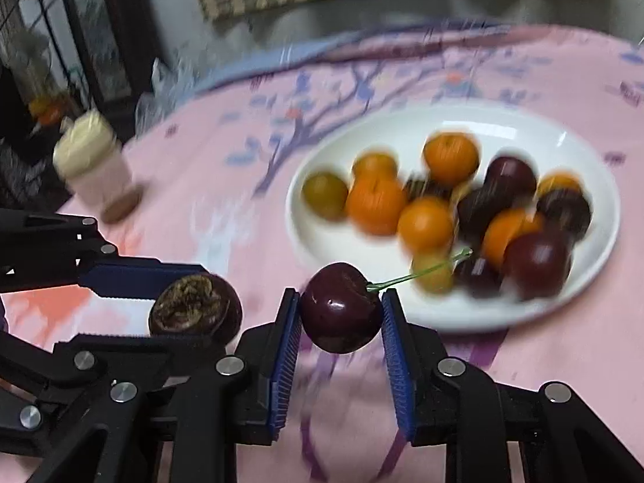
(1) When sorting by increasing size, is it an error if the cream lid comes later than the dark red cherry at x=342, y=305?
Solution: no
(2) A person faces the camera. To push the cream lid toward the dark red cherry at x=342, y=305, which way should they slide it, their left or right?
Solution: left
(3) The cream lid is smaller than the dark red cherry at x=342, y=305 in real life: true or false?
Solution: false
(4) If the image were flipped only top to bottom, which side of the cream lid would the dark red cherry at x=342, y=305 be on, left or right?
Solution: right
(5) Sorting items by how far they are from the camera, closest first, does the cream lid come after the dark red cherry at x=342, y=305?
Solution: yes
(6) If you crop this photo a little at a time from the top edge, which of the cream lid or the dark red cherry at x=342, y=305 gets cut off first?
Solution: the cream lid
